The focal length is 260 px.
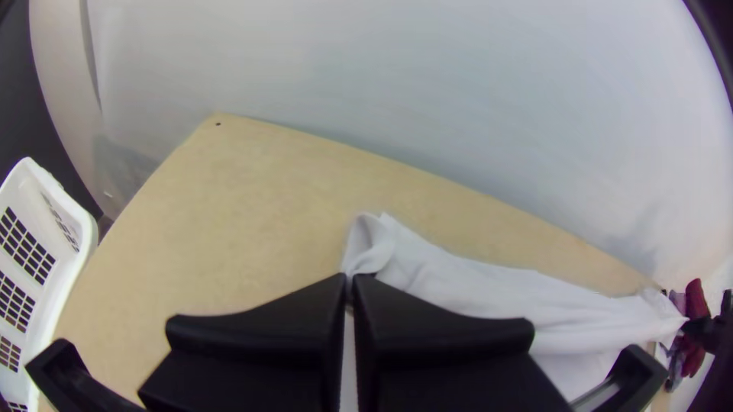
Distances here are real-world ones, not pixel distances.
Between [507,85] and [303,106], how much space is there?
243 mm

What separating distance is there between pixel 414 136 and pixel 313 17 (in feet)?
0.602

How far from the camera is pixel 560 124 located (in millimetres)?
237

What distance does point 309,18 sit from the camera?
8.63 inches

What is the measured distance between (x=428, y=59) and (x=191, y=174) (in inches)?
11.03

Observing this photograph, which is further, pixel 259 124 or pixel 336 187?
pixel 259 124

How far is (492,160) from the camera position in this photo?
0.303 metres

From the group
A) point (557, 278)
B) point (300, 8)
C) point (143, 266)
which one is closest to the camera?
point (143, 266)

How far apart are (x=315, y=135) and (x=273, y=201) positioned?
127 millimetres

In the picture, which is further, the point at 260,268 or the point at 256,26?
the point at 256,26

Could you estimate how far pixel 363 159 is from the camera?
12.08 inches

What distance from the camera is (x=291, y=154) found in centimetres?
29.1

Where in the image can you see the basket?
(64, 278)

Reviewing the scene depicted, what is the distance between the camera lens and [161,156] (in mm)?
421

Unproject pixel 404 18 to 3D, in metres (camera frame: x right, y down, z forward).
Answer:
(0.055, -0.190, 0.205)

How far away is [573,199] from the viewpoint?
1.003 ft

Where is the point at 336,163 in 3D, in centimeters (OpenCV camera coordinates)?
(-1.3, -5.3, 29.4)

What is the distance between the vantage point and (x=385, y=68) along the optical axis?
25.1 centimetres
